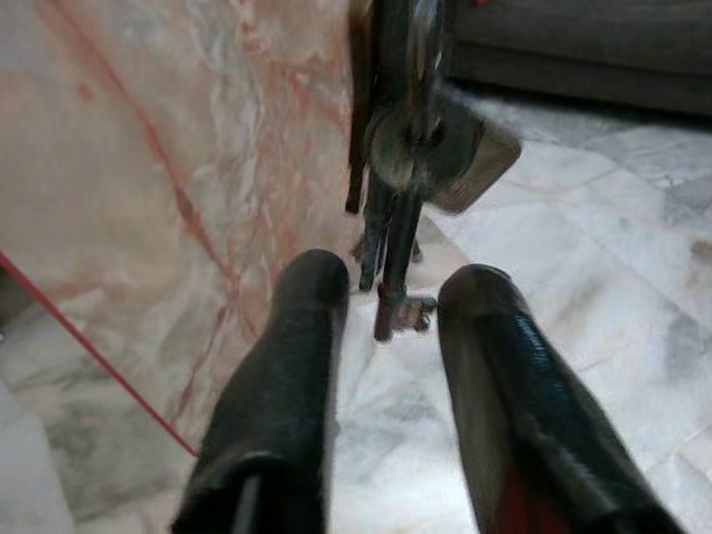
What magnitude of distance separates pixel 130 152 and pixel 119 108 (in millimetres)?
32

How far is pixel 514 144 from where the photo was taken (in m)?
0.086

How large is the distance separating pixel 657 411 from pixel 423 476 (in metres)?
0.433

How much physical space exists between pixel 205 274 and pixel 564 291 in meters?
0.796

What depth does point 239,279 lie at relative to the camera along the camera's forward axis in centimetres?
49.3

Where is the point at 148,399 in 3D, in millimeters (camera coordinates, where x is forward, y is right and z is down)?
(416, -191, 122)

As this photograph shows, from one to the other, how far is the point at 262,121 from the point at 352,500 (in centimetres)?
60.8

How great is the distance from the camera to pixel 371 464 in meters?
0.777

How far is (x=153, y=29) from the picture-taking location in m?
0.326

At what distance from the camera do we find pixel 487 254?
1.050 metres

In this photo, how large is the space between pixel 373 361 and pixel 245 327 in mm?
423

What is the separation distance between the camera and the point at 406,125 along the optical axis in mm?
85

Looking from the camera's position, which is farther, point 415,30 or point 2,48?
point 2,48

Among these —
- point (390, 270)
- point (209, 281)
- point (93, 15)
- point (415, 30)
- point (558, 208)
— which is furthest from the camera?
point (558, 208)

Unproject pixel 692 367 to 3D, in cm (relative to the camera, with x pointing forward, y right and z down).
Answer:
(84.0, 63.2, 19.0)

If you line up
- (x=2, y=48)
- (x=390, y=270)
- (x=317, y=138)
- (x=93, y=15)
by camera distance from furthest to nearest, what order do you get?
(x=317, y=138), (x=93, y=15), (x=2, y=48), (x=390, y=270)

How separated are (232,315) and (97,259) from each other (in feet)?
0.614

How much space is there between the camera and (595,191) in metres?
1.170

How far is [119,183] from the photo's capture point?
0.331 metres

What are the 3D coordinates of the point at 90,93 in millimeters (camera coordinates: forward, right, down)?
(295, -174, -114)

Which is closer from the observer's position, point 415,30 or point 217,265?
point 415,30

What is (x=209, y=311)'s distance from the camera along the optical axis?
46.2 centimetres

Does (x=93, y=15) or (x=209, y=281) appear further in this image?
(x=209, y=281)
